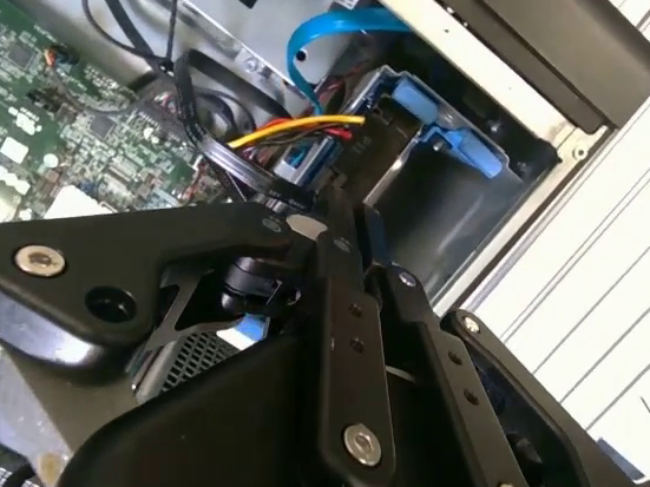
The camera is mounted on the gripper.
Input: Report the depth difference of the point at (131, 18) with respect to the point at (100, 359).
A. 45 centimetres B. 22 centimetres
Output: B
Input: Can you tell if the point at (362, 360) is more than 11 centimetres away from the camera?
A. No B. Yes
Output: A
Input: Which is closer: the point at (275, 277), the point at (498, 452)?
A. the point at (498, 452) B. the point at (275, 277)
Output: A
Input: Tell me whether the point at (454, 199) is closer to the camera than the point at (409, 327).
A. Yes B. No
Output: B
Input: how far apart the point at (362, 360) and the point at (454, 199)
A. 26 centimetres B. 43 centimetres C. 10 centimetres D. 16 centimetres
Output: D
